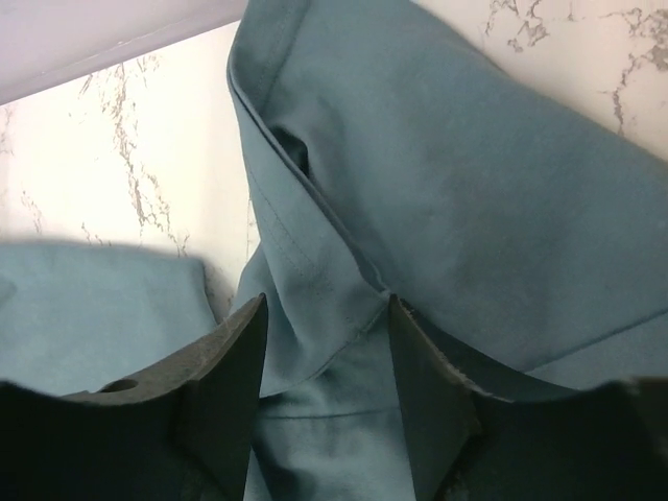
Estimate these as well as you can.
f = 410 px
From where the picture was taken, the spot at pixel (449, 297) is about 6 inches away.
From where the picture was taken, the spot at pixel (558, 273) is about 5 inches away.
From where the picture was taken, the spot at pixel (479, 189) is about 6 inches away.
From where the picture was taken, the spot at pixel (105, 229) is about 9 inches away.
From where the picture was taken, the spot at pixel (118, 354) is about 9 inches away.
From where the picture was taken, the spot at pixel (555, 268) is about 5 inches away.
